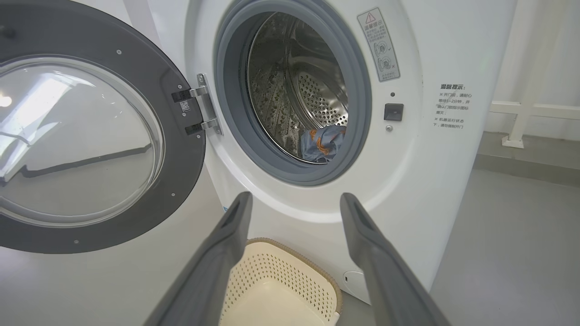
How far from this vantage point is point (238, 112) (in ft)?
1.666

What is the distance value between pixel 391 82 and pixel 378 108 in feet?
0.122

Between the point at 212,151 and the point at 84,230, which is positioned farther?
the point at 212,151

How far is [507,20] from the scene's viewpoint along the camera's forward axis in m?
0.176

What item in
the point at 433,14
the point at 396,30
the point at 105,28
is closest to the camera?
the point at 433,14

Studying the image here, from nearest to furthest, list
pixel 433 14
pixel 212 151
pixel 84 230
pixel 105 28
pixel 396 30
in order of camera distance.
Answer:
pixel 433 14 → pixel 396 30 → pixel 105 28 → pixel 84 230 → pixel 212 151

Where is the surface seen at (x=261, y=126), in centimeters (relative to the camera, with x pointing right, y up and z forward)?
(-7.5, 14.2, 56.9)

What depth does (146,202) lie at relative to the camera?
0.487m

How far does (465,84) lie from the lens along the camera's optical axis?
215 millimetres

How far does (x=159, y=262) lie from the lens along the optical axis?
2.406 feet

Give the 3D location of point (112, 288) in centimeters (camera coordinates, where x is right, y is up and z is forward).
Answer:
(-53.7, -32.3, 64.9)

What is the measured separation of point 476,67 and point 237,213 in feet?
0.849

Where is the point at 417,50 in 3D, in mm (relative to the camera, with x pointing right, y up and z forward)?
(134, 139, 229)

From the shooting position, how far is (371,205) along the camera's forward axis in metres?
0.366

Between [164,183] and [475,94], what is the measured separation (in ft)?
1.817

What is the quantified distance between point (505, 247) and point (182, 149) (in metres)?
0.905

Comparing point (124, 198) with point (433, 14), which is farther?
point (124, 198)

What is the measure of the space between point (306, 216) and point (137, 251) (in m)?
0.671

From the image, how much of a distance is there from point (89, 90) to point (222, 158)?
285mm

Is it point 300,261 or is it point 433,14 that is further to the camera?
point 300,261

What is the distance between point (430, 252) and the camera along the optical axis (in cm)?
33.6

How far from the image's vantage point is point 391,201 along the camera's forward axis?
33.3cm

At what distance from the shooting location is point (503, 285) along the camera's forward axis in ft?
1.721
